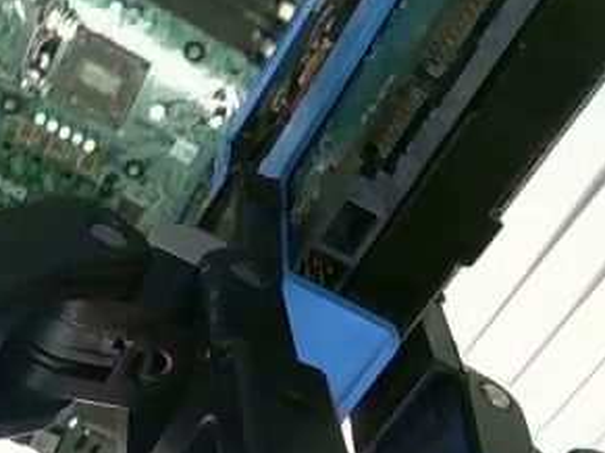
<question>dist the surface at <479, 350> to the surface at <171, 59>? I need it in cm. Roughly is fine.</question>
<answer>27</answer>
<question>dist the surface at <281, 28> to the surface at <225, 256>? I need it in cm. Roughly is fine.</question>
<answer>32</answer>
<question>dist the surface at <63, 125> to the surface at <468, 279>? I need it in cm. Roughly is fine.</question>
<answer>26</answer>
<question>Given the surface at <479, 350> and the surface at <171, 59>, return the one closer to the camera.</question>
<answer>surface at <171, 59></answer>
<question>What's the extra depth of the surface at <63, 125> beyond the surface at <225, 256>? I need it in cm. Roughly is fine.</question>
<answer>34</answer>
<question>hey which is further back, the surface at <468, 279> or the surface at <44, 46></question>
<answer>surface at <468, 279></answer>
<question>What's the depth of the surface at <281, 28> in this frame? I need it in cm. Roughly is fine.</question>
<answer>42</answer>
